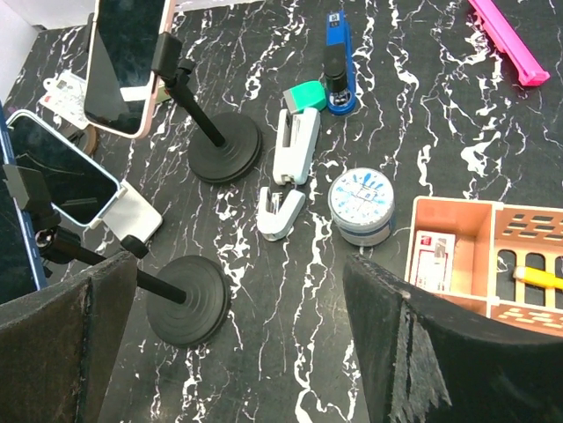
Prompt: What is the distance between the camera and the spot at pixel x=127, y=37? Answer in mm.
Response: 325 mm

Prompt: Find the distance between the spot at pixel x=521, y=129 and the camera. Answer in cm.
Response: 43.8 cm

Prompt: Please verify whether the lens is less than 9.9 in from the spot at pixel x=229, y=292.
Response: no

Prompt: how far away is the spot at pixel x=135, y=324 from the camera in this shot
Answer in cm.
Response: 48.0 cm

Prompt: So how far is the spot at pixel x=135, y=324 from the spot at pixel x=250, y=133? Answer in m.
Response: 0.294 m

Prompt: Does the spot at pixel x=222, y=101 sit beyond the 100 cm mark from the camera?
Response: no

